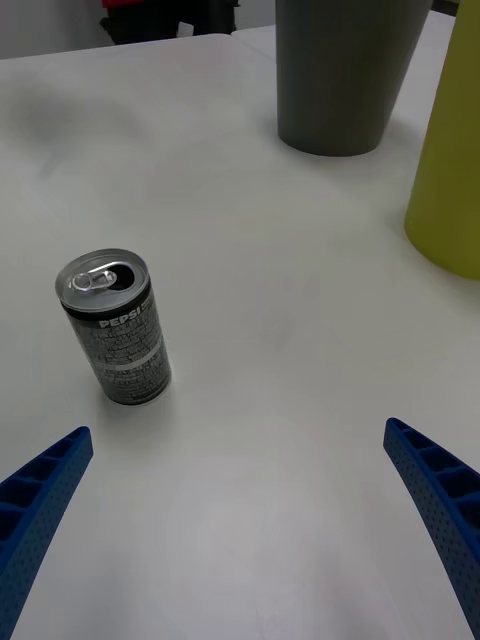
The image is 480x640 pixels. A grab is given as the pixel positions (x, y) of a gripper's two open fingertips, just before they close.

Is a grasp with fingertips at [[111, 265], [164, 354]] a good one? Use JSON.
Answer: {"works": true}

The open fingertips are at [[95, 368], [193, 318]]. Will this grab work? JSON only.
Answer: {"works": false, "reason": "slips"}

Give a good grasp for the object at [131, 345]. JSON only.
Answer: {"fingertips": [[52, 331], [171, 296]]}

